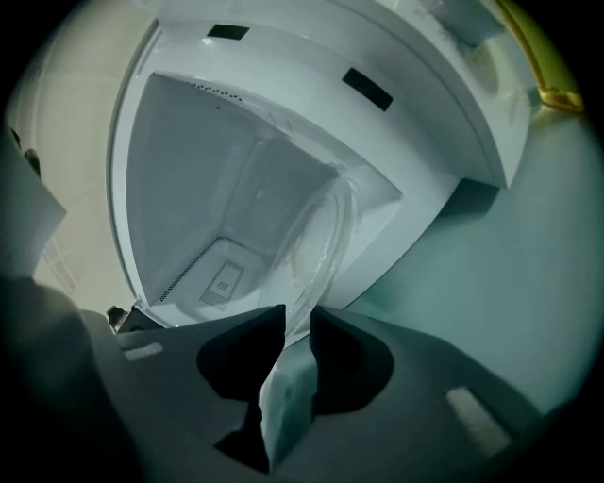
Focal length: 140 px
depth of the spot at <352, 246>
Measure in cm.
around 10cm
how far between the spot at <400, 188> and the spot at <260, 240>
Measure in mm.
around 359mm
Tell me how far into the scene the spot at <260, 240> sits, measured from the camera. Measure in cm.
around 38cm
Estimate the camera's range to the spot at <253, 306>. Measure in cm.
around 26cm
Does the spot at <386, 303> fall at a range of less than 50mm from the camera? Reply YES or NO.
NO
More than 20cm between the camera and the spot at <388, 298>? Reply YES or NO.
NO
